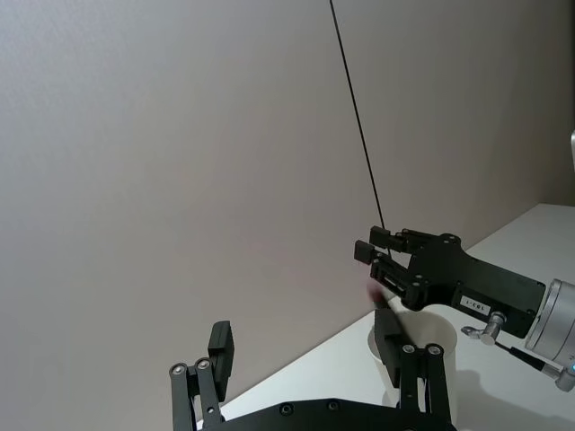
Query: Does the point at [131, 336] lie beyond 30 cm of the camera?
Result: Yes
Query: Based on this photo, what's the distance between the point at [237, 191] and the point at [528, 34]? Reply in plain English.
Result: Close to 63.6 cm.
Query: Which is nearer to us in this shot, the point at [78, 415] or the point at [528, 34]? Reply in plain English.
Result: The point at [78, 415] is closer to the camera.
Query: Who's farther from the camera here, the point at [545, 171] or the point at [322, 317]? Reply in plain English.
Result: The point at [545, 171] is further.
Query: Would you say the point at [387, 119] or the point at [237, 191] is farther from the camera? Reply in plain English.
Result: The farther one is the point at [387, 119].
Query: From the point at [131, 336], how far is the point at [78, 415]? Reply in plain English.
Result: approx 10.1 cm
